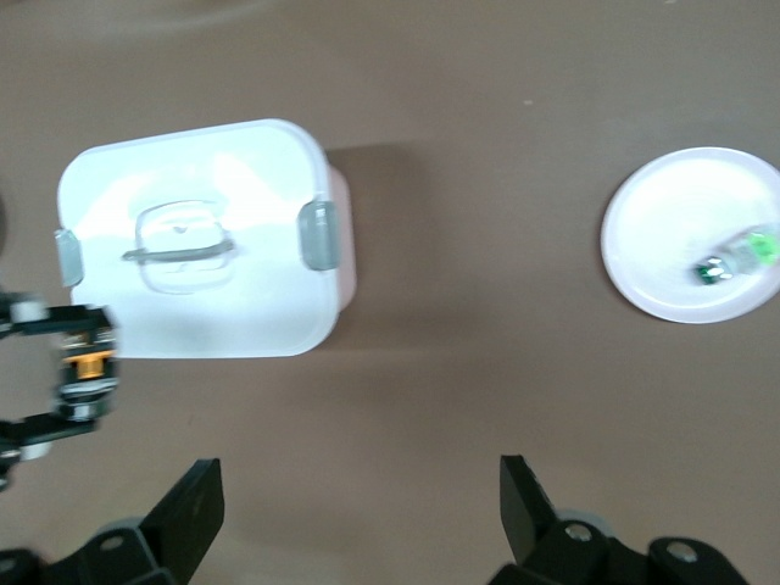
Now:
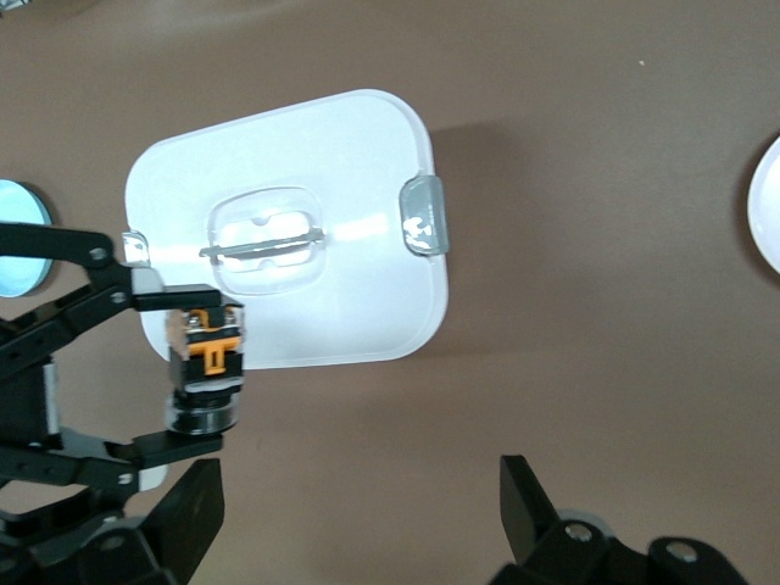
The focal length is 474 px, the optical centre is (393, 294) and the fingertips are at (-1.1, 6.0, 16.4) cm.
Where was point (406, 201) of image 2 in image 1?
[303, 222]
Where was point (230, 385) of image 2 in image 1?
[103, 386]
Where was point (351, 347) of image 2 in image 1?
[255, 344]
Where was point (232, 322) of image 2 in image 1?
[111, 336]
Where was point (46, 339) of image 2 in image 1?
out of view
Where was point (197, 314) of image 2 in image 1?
[80, 332]
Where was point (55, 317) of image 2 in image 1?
out of view
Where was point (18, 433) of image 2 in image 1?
out of view
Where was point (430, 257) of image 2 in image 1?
[323, 271]
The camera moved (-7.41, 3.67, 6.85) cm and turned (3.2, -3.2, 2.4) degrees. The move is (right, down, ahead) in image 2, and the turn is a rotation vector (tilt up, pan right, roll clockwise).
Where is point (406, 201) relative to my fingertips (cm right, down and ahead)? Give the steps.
In image 1: (303, 222)
Lens distortion: small
Without the rotation = (303, 222) rotated by (-3.2, 3.2, -2.4) degrees = (328, 253)
Parallax in x = 328 - 406 = -78 px
Pixels from centre = 328 - 393 = -65 px
Depth = (focal length × move right - pixels from centre × move ahead) / parallax = (474 × (-7.41) - (-65) × 6.85) / (-78) = (-3512.34 - (-445.25)) / (-78) = -3067.09 / (-78) = 39.3 cm
Right of the camera = (x - centre x) × depth / focal length = (406 - 393) × 39.3 / 474 = 1.1 cm
Down from the camera = (y - centre y) × depth / focal length = (201 - 294) × 39.3 / 474 = -7.7 cm
Offset = (right, down, depth) - fingertips = (1.1, -7.7, 39.3) - (-1.1, 6.0, 16.4) = (2.2, -13.7, 22.9) cm
Is that point where the fingertips would close? no
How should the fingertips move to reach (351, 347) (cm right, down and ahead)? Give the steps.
In image 1: (255, 344)
Lens distortion: small
Without the rotation = (255, 344) rotated by (-3.2, 3.2, -2.4) degrees = (285, 375)
Parallax in x = 285 - 351 = -66 px
Pixels from centre = 285 - 393 = -108 px
Depth = (focal length × move right - pixels from centre × move ahead) / parallax = (474 × (-7.41) - (-108) × 6.85) / (-66) = (-3512.34 - (-739.8)) / (-66) = -2772.54 / (-66) = 42.0 cm
Right of the camera = (x - centre x) × depth / focal length = (351 - 393) × 42.0 / 474 = -3.7 cm
Down from the camera = (y - centre y) × depth / focal length = (347 - 294) × 42.0 / 474 = 4.7 cm
Offset = (right, down, depth) - fingertips = (-3.7, 4.7, 42.0) - (-1.1, 6.0, 16.4) = (-2.6, -1.3, 25.6) cm
Is that point where the fingertips would close? no
